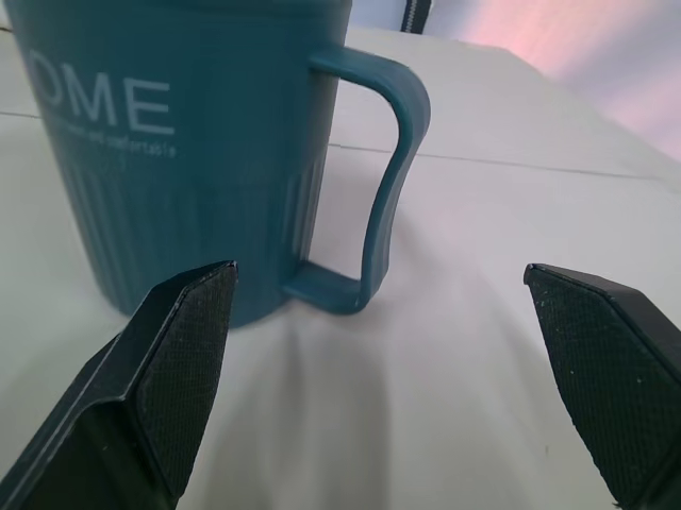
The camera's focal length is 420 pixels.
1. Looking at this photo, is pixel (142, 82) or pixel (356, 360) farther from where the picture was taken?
Pixel (356, 360).
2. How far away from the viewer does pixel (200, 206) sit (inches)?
4.2 in.
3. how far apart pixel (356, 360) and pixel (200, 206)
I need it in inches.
3.0 in.
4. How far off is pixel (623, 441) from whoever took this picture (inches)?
2.7 in.
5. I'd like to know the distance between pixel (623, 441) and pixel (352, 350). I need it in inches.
3.7 in.
